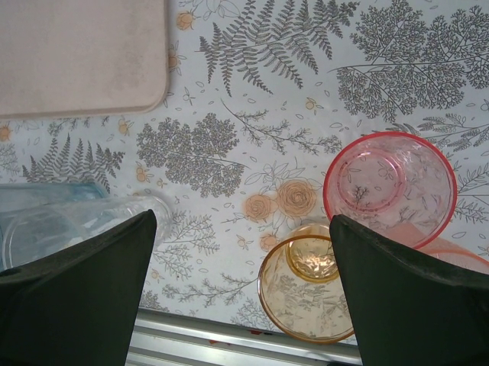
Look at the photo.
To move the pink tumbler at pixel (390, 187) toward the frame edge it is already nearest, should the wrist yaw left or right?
left
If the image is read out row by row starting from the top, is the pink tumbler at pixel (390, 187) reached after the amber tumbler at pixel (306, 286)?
no
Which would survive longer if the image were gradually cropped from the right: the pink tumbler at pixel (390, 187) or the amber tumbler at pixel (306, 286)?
the amber tumbler
